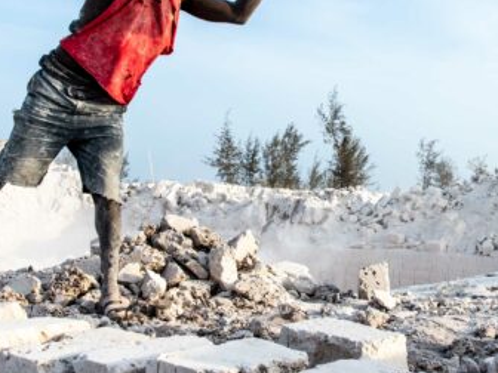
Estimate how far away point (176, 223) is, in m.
5.879
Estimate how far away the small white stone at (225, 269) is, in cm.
522.3
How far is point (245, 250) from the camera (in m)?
5.750
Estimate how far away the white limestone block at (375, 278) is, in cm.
581.2
